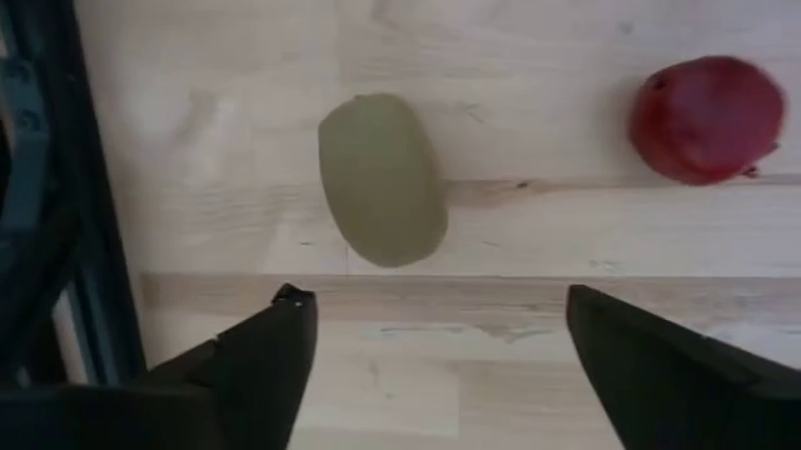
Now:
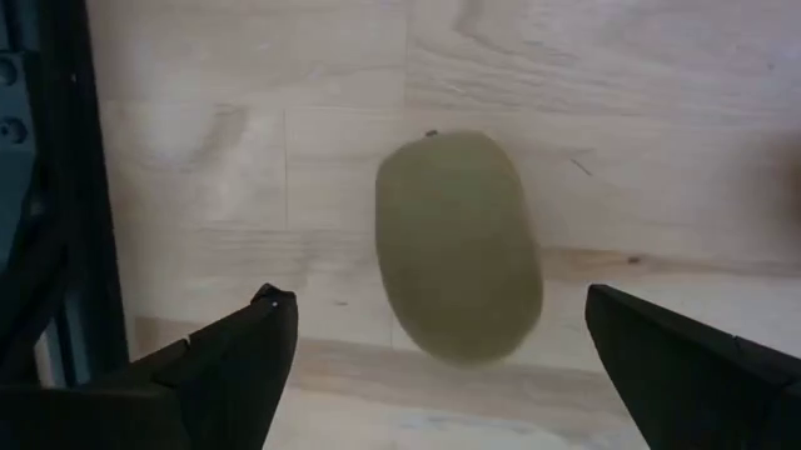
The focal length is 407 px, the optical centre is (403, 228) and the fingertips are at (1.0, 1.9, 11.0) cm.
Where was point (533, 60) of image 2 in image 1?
[432, 38]
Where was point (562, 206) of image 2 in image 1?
[464, 148]
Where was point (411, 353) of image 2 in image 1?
[363, 277]
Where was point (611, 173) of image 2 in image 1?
[497, 120]
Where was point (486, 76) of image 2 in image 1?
[397, 53]
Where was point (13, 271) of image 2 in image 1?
[38, 238]
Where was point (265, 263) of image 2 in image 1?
[243, 217]
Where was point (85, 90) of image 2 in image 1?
[81, 86]
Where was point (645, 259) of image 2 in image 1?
[530, 183]
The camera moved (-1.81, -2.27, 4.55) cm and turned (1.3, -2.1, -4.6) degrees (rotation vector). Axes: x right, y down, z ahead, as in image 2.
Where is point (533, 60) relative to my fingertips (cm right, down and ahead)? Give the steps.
Match in image 1: (432, 38)
Lens distortion: small
Without the rotation = (432, 38) rotated by (-1.3, 2.1, 4.6) degrees = (461, 52)
Parallax in x = 461 - 533 = -72 px
Pixels from centre = 461 - 403 = 58 px
Depth = (focal length * move right - pixels from centre * move ahead) / parallax = (407 * (-1.81) - 58 * 4.55) / (-72) = (-736.67 - 263.9) / (-72) = -1000.57 / (-72) = 13.9 cm
Right of the camera = (x - centre x) * depth / focal length = (533 - 403) * 13.9 / 407 = 4.4 cm
Down from the camera = (y - centre y) * depth / focal length = (60 - 228) * 13.9 / 407 = -5.7 cm
From the fingertips = (right, down, depth) - fingertips = (4.4, -5.7, 13.9) - (1.0, 1.9, 11.0) = (3.4, -7.6, 2.9) cm
Between the fingers? no
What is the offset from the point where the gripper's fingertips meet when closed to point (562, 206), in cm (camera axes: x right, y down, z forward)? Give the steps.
Match in image 1: (464, 148)
Lens distortion: small
Without the rotation = (464, 148) rotated by (-1.3, 2.1, 4.6) degrees = (485, 163)
Parallax in x = 485 - 562 = -77 px
Pixels from centre = 485 - 403 = 82 px
Depth = (focal length * move right - pixels from centre * move ahead) / parallax = (407 * (-1.81) - 82 * 4.55) / (-77) = (-736.67 - 373.1) / (-77) = -1109.77 / (-77) = 14.4 cm
Right of the camera = (x - centre x) * depth / focal length = (562 - 403) * 14.4 / 407 = 5.6 cm
Down from the camera = (y - centre y) * depth / focal length = (206 - 228) * 14.4 / 407 = -0.8 cm
From the fingertips = (right, down, depth) - fingertips = (5.6, -0.8, 14.4) - (1.0, 1.9, 11.0) = (4.6, -2.7, 3.4) cm
Between the fingers? no
